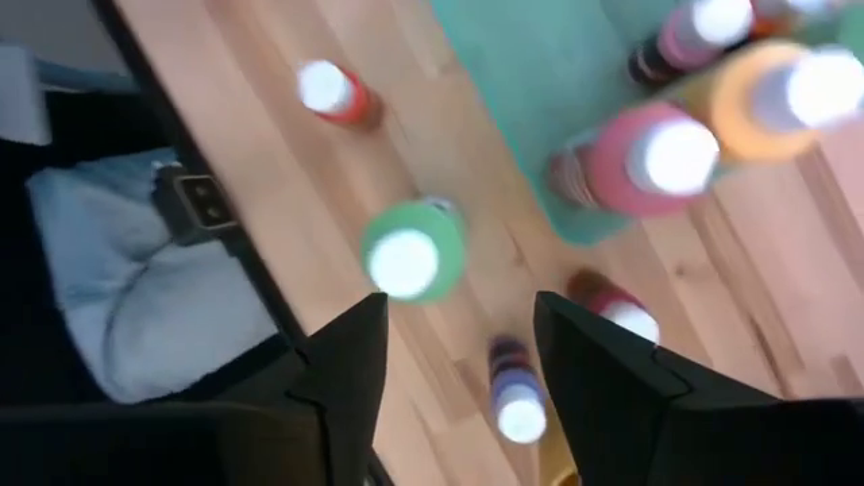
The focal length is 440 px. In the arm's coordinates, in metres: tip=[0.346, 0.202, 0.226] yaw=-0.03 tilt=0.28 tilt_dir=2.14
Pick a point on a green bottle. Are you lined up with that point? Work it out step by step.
Green bottle: at (405, 257)
Going straight down, the gripper lands at: (493, 226)
Error right in the image ~ -0.033 m
Error up in the image ~ 0.001 m
Image right, in the arm's axes = (cos(yaw), sin(yaw)) = (cos(-0.03), sin(-0.03)) = (1.000, -0.030)
Image up, in the arm's axes = (-sin(yaw), cos(yaw)) = (0.030, 1.000)
Move = error right * image right + error up * image up = -0.033 * (1.000, -0.030) + 0.001 * (0.030, 1.000) = (-0.033, 0.002) m
Goal = tip + move = (0.346, 0.202) + (-0.033, 0.002) = (0.313, 0.204) m
Length of the move = sqrt((-0.033)**2 + 0.002**2) = 0.033 m
Lined up (within 0.02 m)? 0.033 >= 0.02, so no
